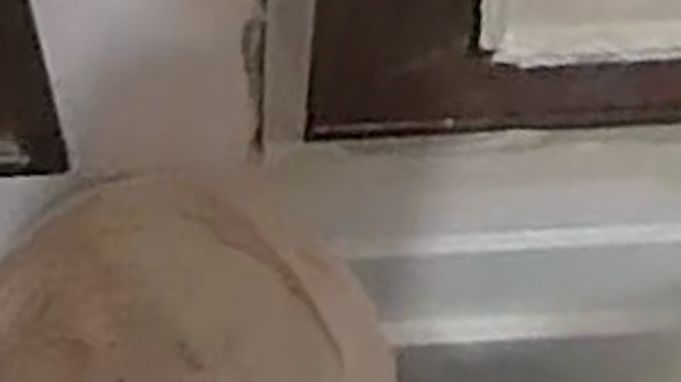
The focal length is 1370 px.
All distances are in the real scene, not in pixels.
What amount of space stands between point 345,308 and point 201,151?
0.11 meters

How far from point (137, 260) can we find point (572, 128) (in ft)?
0.73

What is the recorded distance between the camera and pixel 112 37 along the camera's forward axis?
597mm

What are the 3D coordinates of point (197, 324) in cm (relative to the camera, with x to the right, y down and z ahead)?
(-7.1, 6.6, 67.9)

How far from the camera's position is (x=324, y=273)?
69.4 centimetres

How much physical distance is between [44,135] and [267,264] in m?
0.13

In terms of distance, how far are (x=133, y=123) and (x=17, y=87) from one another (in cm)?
6.7

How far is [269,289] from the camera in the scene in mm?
692

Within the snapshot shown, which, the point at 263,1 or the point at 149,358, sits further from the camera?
the point at 149,358

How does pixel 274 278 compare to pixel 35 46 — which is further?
pixel 274 278

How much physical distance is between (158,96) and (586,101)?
203 mm

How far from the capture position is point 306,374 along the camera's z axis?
0.68 metres

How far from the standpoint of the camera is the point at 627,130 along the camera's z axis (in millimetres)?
703

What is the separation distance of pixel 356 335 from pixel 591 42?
18.5 cm

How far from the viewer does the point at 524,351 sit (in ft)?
3.38

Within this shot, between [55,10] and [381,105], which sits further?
[381,105]

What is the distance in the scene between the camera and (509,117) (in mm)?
667

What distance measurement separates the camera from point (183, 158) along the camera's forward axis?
67.9 centimetres

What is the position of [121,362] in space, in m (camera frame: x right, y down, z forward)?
(-0.106, 0.083, 0.657)

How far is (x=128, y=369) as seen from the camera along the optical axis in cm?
65.7

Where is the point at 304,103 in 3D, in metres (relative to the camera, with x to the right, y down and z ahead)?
(-0.017, -0.040, 0.637)
